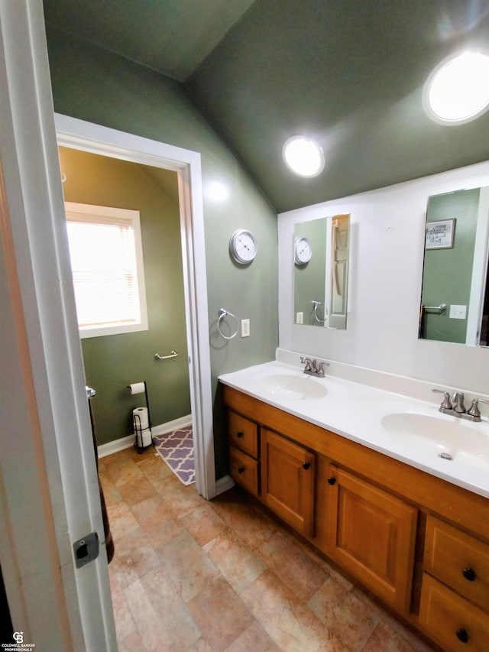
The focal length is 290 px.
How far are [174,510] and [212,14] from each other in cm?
255

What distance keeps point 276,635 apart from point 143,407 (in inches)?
73.0

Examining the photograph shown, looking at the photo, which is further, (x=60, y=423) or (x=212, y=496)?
(x=212, y=496)

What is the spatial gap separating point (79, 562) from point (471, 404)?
153 cm

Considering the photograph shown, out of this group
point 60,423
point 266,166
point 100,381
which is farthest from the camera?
point 100,381

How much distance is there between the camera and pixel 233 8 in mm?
1120

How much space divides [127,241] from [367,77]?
198 centimetres

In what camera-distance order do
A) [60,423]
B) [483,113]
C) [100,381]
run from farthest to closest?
[100,381], [483,113], [60,423]

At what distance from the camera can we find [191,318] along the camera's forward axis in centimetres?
176

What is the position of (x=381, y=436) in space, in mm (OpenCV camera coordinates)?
(551, 445, 1152)

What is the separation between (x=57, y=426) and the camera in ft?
1.51

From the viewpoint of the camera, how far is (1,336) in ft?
1.30

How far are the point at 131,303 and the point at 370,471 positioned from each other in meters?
2.16

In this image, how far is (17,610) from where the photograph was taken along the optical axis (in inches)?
17.8

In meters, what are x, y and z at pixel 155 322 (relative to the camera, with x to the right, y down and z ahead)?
(-0.81, -0.03, 2.61)

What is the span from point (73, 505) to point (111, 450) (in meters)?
2.31

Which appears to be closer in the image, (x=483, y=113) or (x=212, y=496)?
(x=483, y=113)

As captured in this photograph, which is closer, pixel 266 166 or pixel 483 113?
pixel 483 113

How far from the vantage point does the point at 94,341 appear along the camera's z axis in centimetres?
230

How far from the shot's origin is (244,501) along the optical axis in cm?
192

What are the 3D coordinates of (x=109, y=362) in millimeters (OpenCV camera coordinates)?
(-1128, 307, 2400)

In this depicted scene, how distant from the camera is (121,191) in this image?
2.33m

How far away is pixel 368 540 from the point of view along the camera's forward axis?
1214mm
